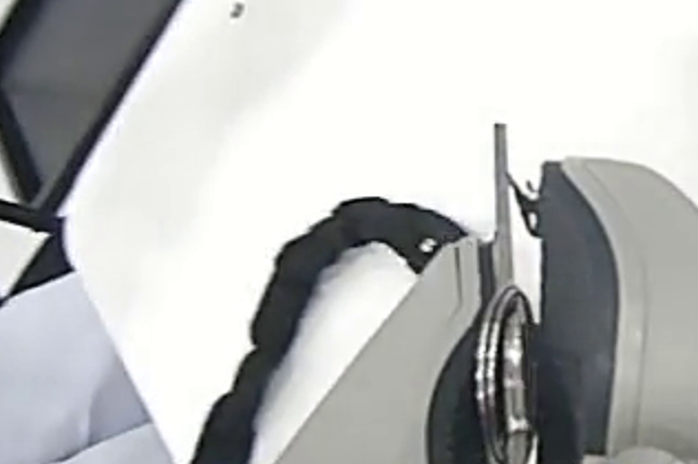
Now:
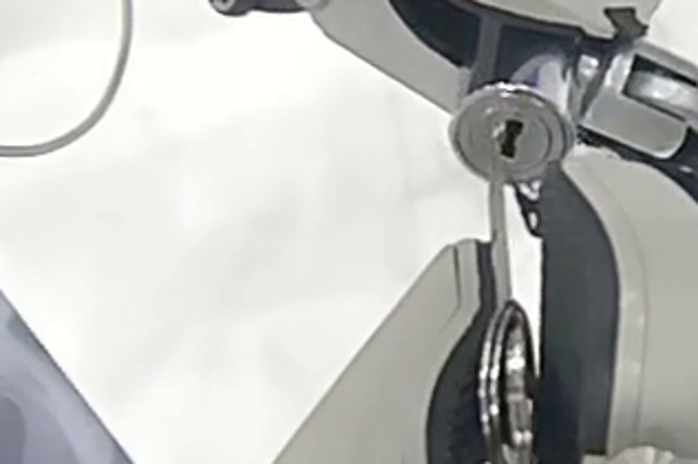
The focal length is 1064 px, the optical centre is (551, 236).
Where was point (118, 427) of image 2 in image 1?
out of view
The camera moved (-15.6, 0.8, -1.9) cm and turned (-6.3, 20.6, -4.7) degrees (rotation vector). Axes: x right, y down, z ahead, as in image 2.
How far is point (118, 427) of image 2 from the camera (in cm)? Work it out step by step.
Same point in image 1: out of view, so can't triangulate
Depth by eye ≈ 49.1 cm
